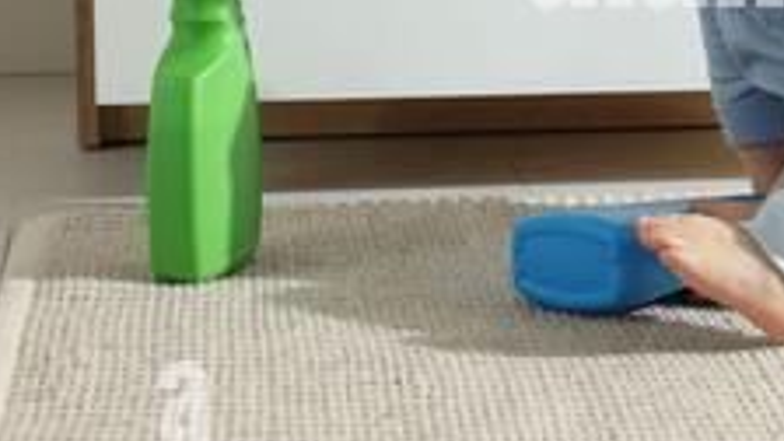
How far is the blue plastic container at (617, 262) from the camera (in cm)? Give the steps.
Opposite edges: (513, 222), (753, 204)
True size ≈ 13.4 cm
Size in the image = √((753 − 513)² + (222 − 204)²) = 241 px
Focal length ≈ 2540 px
Depth = focal length × true size ÷ size in the image = 2540 × 13.4 ÷ 241 = 141.2 cm
